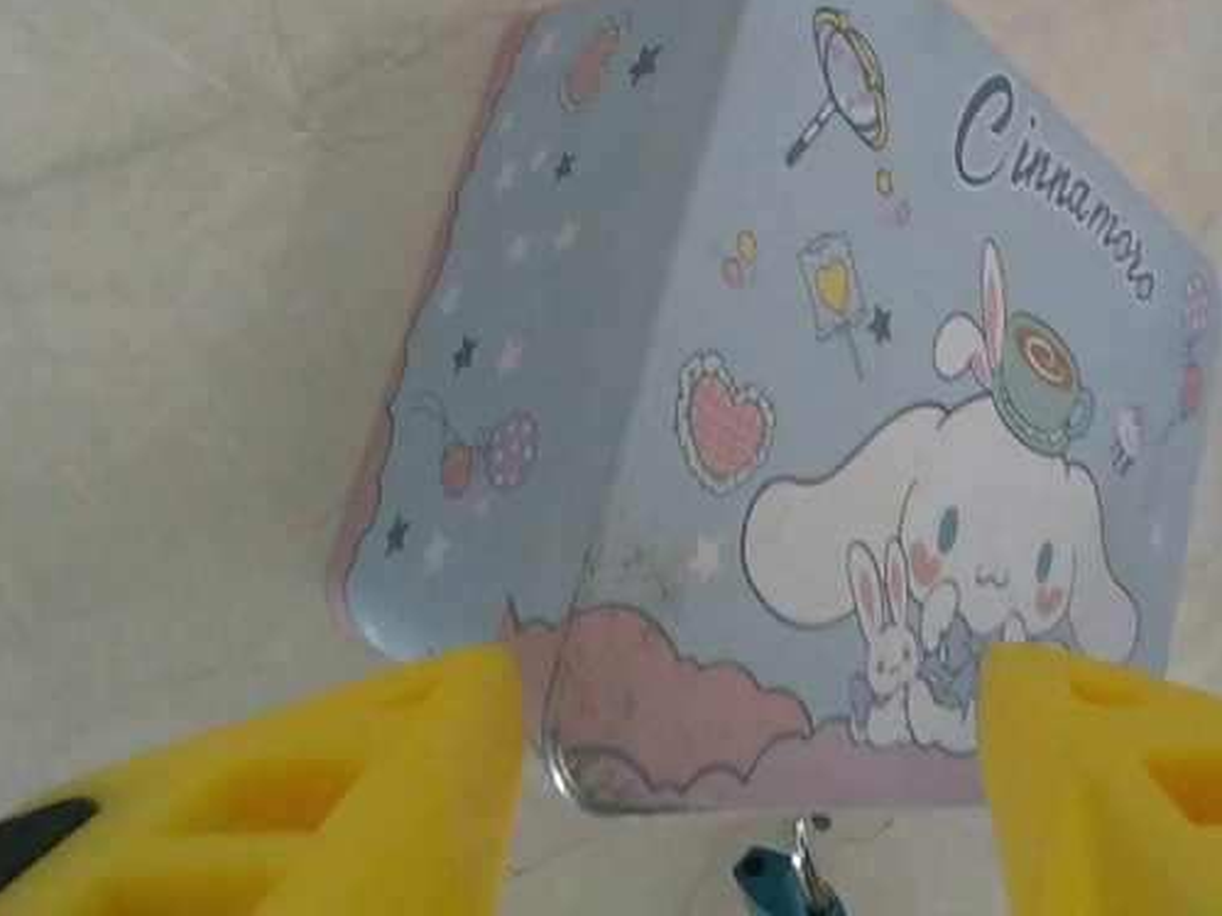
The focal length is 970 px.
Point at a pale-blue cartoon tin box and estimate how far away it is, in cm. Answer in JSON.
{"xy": [802, 388], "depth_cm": 13.3}
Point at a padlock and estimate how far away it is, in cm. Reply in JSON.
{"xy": [782, 880], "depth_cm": 18.5}
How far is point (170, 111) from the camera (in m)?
0.15
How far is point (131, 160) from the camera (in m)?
0.14
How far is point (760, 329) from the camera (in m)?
0.13
